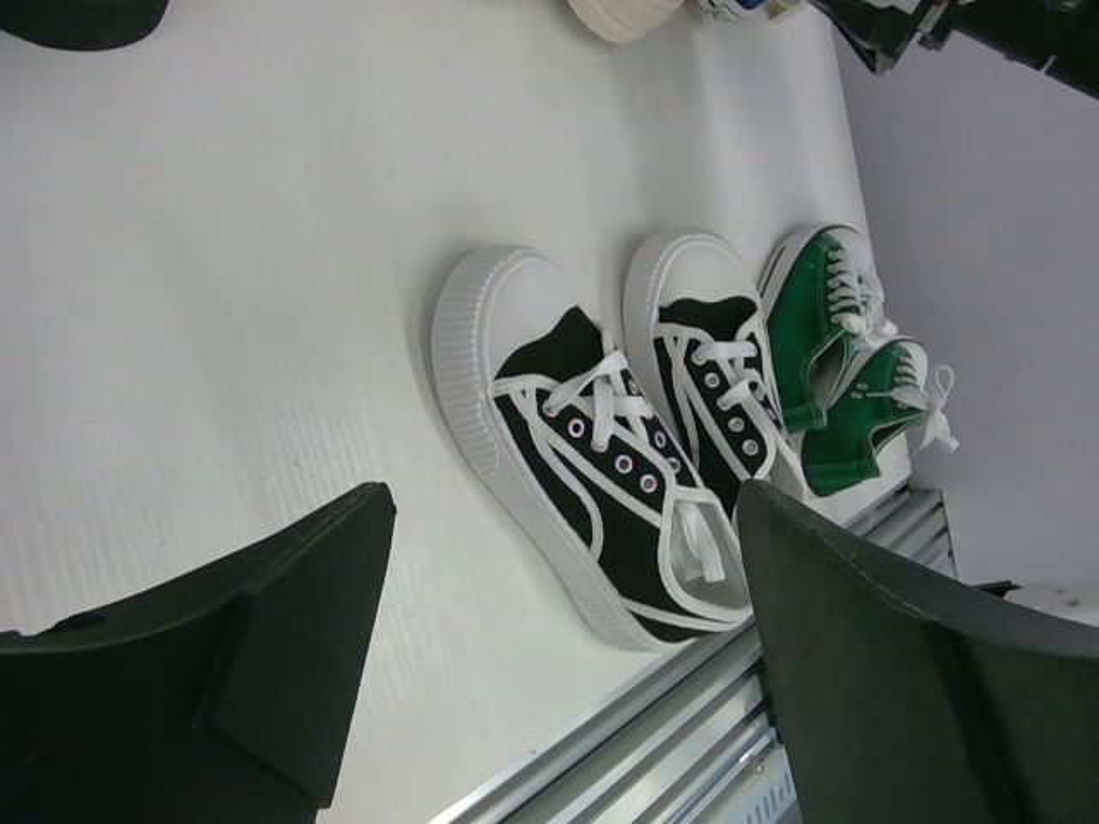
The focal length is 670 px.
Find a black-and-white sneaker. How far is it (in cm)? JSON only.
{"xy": [552, 419], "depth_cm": 32.6}
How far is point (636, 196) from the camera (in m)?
0.45
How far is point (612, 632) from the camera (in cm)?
38.1
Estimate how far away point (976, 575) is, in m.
0.77
